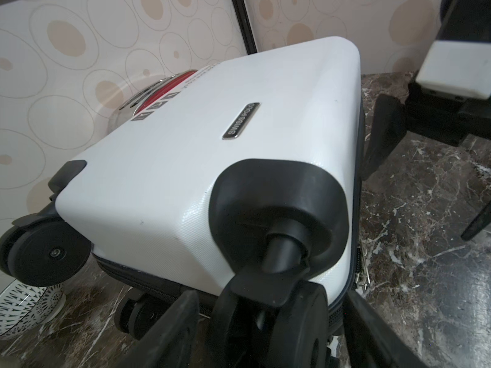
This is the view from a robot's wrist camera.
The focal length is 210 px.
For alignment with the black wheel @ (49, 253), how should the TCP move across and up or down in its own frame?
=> Left: 8.4 inches and down: 2.3 inches
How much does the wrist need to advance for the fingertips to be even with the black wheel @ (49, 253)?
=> 3.4 inches
